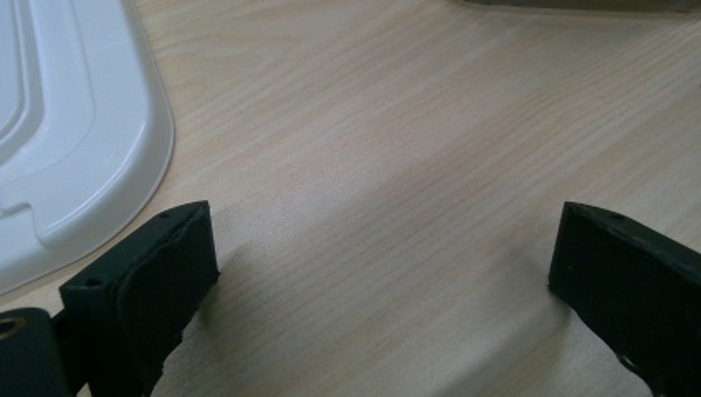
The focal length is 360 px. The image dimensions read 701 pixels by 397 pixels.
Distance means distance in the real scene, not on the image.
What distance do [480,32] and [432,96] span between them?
40mm

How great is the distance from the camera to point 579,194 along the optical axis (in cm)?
11.1

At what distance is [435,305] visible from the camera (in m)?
0.097

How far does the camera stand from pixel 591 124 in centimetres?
12.2

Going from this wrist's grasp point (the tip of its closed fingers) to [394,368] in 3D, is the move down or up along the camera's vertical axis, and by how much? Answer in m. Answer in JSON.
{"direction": "down", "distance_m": 0.035}

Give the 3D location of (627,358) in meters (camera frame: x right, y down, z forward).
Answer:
(0.054, 0.031, 0.070)

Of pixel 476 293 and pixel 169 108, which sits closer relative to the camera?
pixel 476 293

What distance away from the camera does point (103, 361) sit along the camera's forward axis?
0.057m

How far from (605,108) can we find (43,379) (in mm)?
161

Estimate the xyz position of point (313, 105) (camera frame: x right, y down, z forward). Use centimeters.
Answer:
(-1.3, -3.3, 12.6)

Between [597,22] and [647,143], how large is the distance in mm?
59

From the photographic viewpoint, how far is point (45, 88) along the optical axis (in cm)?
12.2

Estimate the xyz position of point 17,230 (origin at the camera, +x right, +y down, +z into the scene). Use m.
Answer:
(-0.087, 0.008, 0.092)

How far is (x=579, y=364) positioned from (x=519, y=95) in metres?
0.088

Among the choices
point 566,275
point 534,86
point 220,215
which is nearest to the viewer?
point 566,275

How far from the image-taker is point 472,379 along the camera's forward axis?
0.089 metres

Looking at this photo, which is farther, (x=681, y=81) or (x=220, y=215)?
(x=681, y=81)

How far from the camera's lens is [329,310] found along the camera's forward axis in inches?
3.78

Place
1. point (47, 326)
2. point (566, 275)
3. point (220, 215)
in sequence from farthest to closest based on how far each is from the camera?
point (220, 215) → point (566, 275) → point (47, 326)

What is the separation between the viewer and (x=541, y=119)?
0.123 metres

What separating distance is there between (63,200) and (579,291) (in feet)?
0.427

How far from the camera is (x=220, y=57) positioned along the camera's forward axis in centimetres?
13.7

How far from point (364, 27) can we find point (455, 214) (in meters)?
0.085

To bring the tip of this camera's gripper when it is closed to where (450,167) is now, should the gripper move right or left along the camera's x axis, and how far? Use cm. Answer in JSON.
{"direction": "right", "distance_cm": 2.2}

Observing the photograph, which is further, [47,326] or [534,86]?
[534,86]

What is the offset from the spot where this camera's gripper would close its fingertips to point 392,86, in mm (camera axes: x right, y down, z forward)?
(6, -48, 16)

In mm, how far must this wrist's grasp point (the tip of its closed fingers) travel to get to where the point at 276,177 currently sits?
36
